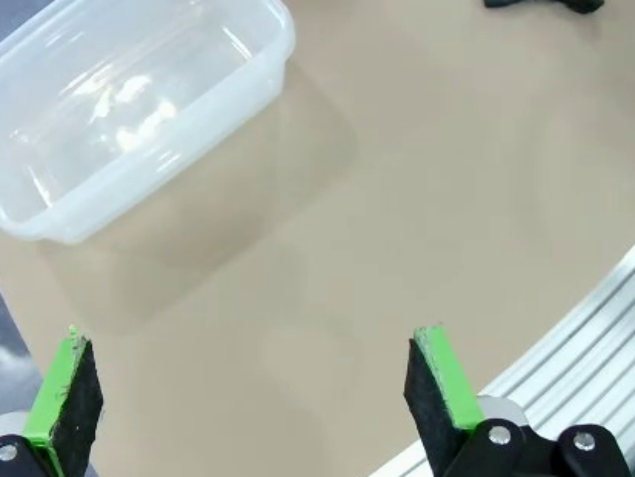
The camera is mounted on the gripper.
camera to point (263,270) distance pls
Report lengths in centimeters.
~53.6 cm
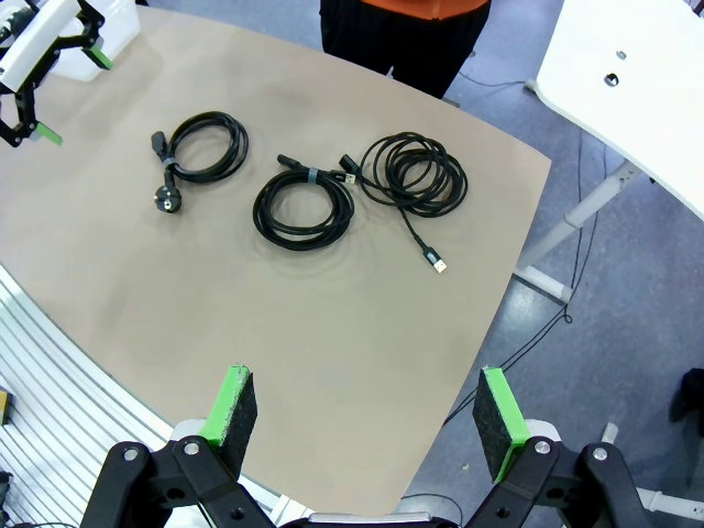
camera to point (14,351) distance pls
Report lengths in centimeters.
~58.5 cm
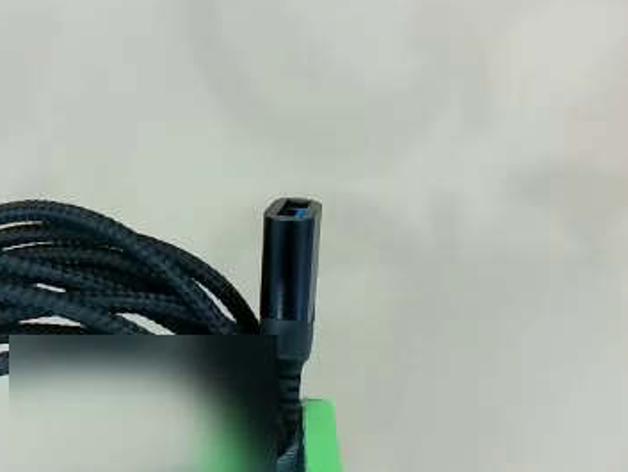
camera to point (128,243) distance pls
Report lengths in centimeters.
~11.9 cm
